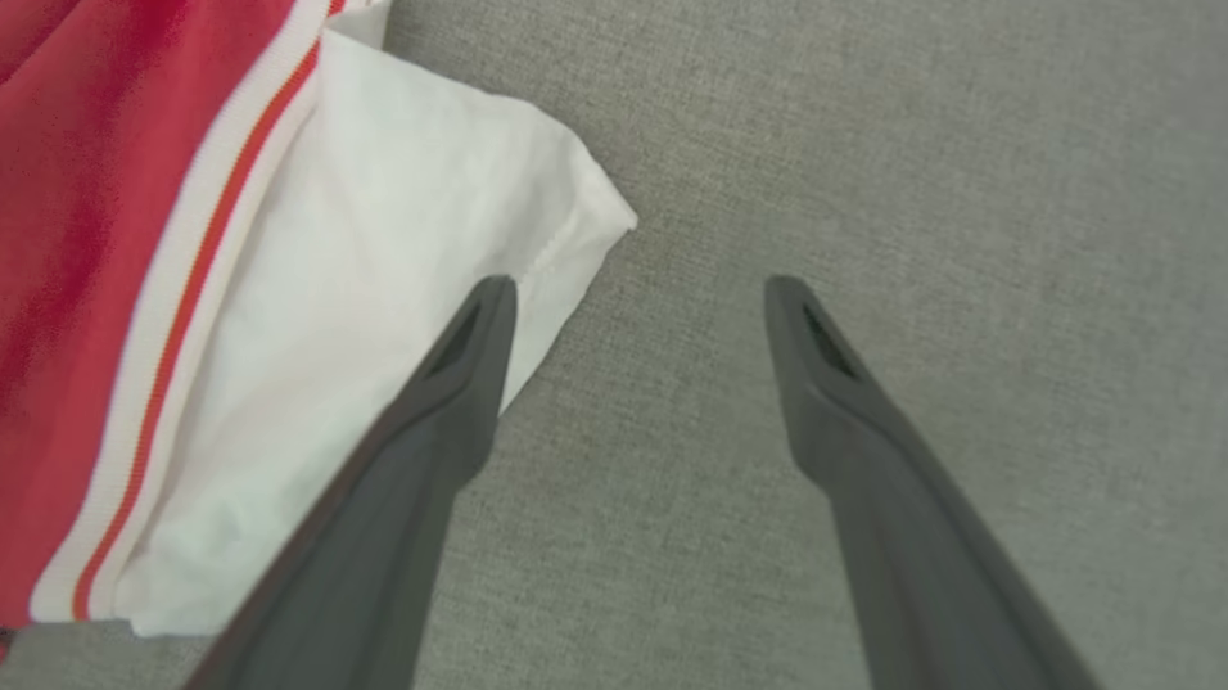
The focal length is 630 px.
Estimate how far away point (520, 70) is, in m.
0.160
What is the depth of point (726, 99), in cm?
16.8
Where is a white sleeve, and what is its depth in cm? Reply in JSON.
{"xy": [439, 188], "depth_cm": 13.6}
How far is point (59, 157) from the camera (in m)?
0.137
